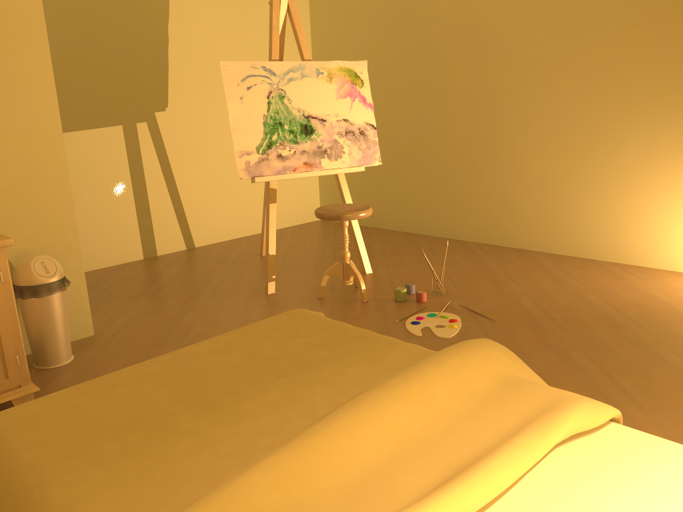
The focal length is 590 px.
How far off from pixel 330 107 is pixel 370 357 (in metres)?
2.55

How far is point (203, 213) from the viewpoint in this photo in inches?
205

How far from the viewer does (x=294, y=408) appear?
4.77 feet

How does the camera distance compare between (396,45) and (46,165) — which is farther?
(396,45)

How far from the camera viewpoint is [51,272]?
2.74 metres

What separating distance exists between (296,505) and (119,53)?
425cm

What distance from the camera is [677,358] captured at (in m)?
2.61

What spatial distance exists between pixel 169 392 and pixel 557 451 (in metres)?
0.97

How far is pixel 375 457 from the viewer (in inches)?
48.4

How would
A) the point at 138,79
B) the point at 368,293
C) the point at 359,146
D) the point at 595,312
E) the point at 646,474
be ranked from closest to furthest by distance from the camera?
the point at 646,474 < the point at 595,312 < the point at 368,293 < the point at 359,146 < the point at 138,79

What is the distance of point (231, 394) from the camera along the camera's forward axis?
154 cm

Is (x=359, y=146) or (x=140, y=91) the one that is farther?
(x=140, y=91)

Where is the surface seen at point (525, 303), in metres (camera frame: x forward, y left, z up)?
(3.39, -1.05, -0.27)

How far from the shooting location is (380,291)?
3739 mm

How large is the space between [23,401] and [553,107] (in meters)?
3.73

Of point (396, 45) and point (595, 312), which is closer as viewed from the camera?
point (595, 312)

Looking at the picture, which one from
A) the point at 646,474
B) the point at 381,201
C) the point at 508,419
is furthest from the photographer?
the point at 381,201

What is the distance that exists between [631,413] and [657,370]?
432 millimetres

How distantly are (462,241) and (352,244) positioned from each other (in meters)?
0.92

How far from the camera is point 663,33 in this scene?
3637 mm

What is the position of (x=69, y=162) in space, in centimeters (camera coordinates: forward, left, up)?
(434, 199, 69)

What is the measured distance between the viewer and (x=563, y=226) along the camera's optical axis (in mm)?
4343

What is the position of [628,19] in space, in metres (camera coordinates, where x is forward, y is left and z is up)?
(3.76, -1.83, 1.50)
